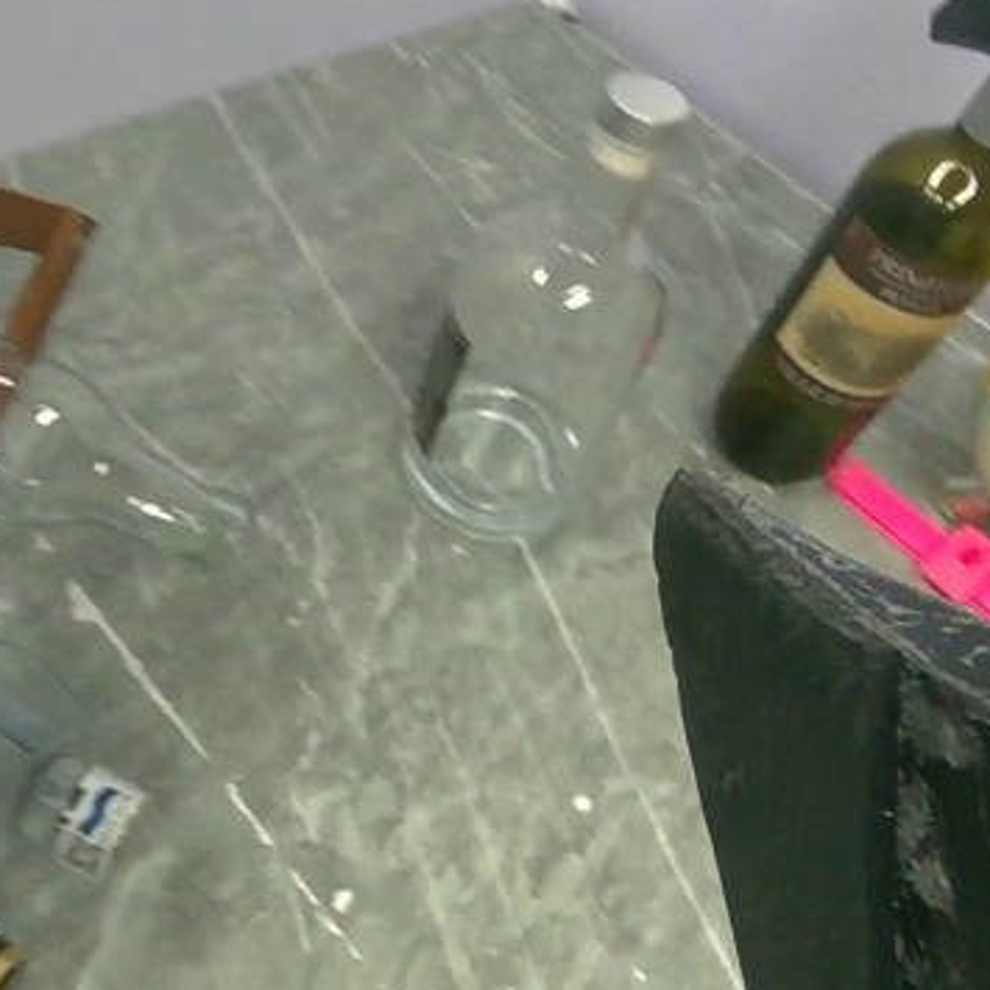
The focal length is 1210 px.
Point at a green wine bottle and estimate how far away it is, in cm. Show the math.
Position in the image: (924, 224)
Endpoints: (829, 222), (959, 319)
Size in the image = sqrt((959 - 829)^2 + (319 - 222)^2) = 162 px
True size ≈ 7.1 cm
Distance from the camera = focal length * true size / size in the image = 1210 * 7.1 / 162 = 53.0 cm
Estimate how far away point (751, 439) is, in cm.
63.5
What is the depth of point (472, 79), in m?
0.882
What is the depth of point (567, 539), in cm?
60.2
